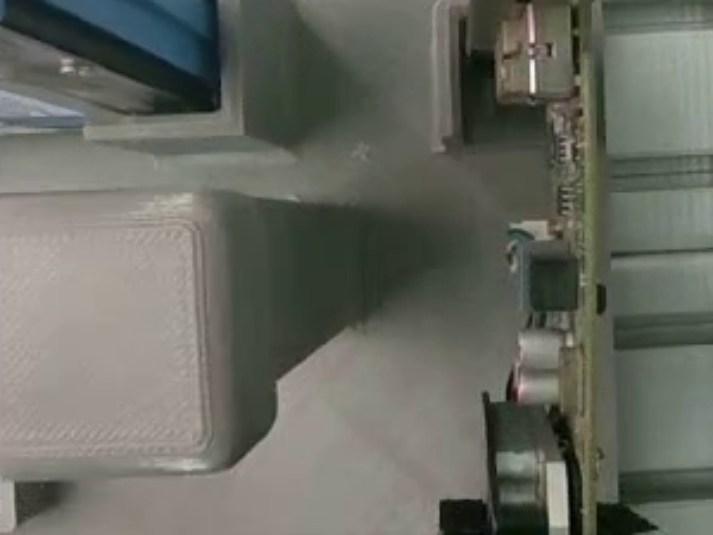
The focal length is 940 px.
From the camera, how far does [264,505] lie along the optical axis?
0.790 ft

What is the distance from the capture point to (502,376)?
0.757 ft

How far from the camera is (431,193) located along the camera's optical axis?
0.758ft

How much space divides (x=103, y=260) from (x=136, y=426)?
17mm

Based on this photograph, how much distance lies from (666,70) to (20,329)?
0.178 meters

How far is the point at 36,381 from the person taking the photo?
9.8 cm

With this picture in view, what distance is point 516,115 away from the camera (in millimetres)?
223

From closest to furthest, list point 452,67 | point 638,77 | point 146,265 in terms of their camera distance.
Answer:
1. point 146,265
2. point 452,67
3. point 638,77

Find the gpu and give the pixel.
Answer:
(569, 234)

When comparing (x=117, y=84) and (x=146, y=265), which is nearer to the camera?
(x=146, y=265)

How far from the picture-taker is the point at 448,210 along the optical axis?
231 mm

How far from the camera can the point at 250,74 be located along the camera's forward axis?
202 mm

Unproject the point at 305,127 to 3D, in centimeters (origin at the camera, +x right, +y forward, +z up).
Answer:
(-1.2, 23.5, 3.5)

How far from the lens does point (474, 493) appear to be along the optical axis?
23.3cm

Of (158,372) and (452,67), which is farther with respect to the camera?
(452,67)

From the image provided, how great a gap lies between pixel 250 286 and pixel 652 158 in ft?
0.511

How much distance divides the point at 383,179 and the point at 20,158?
0.089m

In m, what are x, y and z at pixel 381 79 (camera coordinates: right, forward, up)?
(0.007, 0.231, 0.046)
